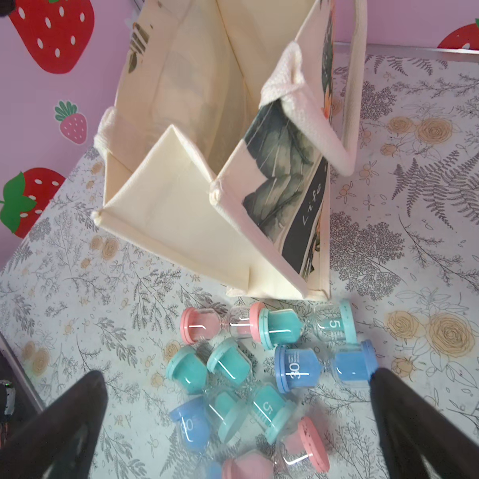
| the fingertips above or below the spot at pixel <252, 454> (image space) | above |
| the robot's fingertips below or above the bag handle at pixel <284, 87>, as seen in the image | below |
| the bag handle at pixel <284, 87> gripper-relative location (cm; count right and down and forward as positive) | 2, -9, 9 |
